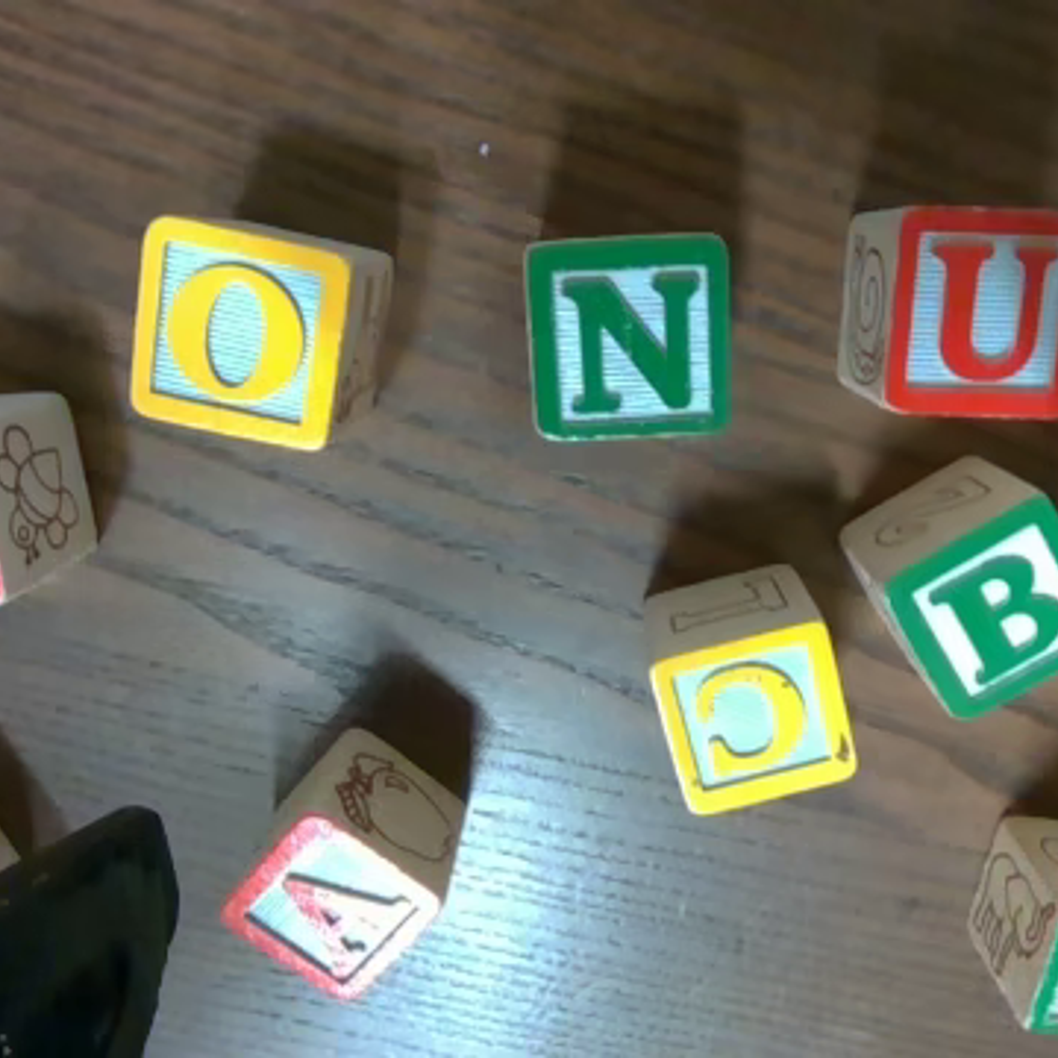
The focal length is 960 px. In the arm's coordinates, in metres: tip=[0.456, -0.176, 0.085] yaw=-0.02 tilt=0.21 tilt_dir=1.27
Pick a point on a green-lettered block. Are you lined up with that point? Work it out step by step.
Green-lettered block: at (630, 295)
Where the gripper would land: (594, 585)
Gap right in the picture ≈ 0.004 m
Gap up in the picture ≈ 0.055 m
Picture right, in the arm's axes = (cos(yaw), sin(yaw)) = (cos(-0.02), sin(-0.02)) = (1.000, -0.020)
Picture up, in the arm's axes = (-sin(yaw), cos(yaw)) = (0.020, 1.000)
Move = gap right × picture right + gap up × picture up = 0.004 × (1.000, -0.020) + 0.055 × (0.020, 1.000) = (0.005, 0.055) m
New position = tip + move = (0.456, -0.176) + (0.005, 0.055) = (0.461, -0.121) m
Distance to move = √(0.005² + 0.055²) = 0.055 m
Lined up (within 0.02 m)? 0.055 ≥ 0.02, so no
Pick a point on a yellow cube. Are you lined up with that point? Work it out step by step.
Yellow cube: at (263, 298)
Where the gripper would land: (594, 585)
Gap right in the picture ≈ -0.049 m
Gap up in the picture ≈ 0.054 m
Picture right, in the arm's axes = (cos(yaw), sin(yaw)) = (cos(-0.02), sin(-0.02)) = (1.000, -0.020)
Picture up, in the arm's axes = (-sin(yaw), cos(yaw)) = (0.020, 1.000)
Move = gap right × picture right + gap up × picture up = -0.049 × (1.000, -0.020) + 0.054 × (0.020, 1.000) = (-0.048, 0.055) m
New position = tip + move = (0.456, -0.176) + (-0.048, 0.055) = (0.408, -0.121) m
Distance to move = √((-0.048)² + 0.055²) = 0.073 m
Lined up (within 0.02 m)? 0.073 ≥ 0.02, so no
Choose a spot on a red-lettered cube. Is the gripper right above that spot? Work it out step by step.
Red-lettered cube: at (968, 289)
Where the gripper would land: (594, 585)
Gap right in the picture ≈ 0.054 m
Gap up in the picture ≈ 0.056 m
Picture right, in the arm's axes = (cos(yaw), sin(yaw)) = (cos(-0.02), sin(-0.02)) = (1.000, -0.020)
Picture up, in the arm's axes = (-sin(yaw), cos(yaw)) = (0.020, 1.000)
Move = gap right × picture right + gap up × picture up = 0.054 × (1.000, -0.020) + 0.056 × (0.020, 1.000) = (0.055, 0.055) m
New position = tip + move = (0.456, -0.176) + (0.055, 0.055) = (0.511, -0.121) m
Distance to move = √(0.055² + 0.055²) = 0.078 m
Lined up (within 0.02 m)? 0.078 ≥ 0.02, so no
